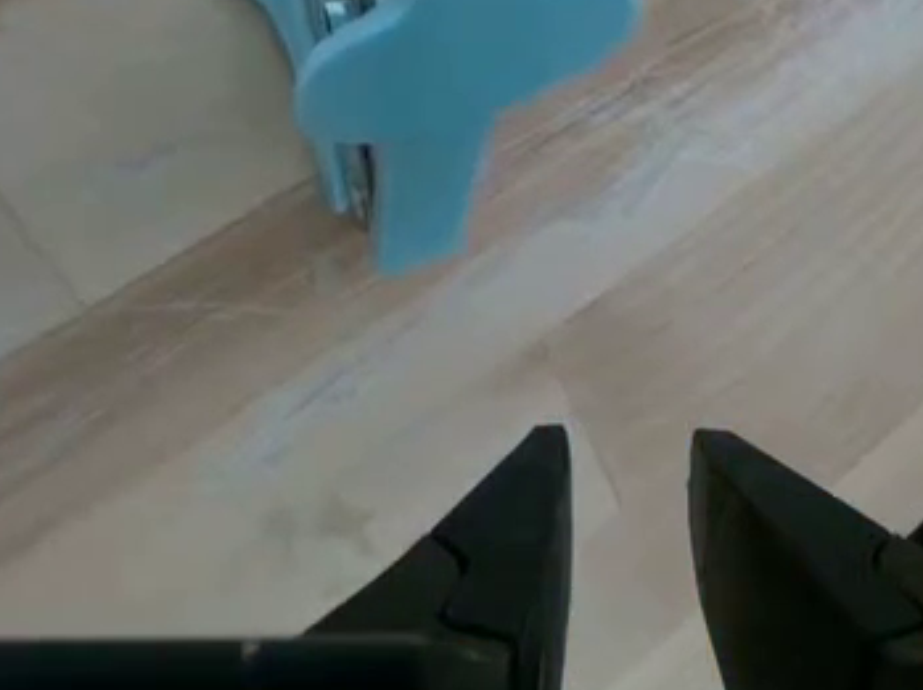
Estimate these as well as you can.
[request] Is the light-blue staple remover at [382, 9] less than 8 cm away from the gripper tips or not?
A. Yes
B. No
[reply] A
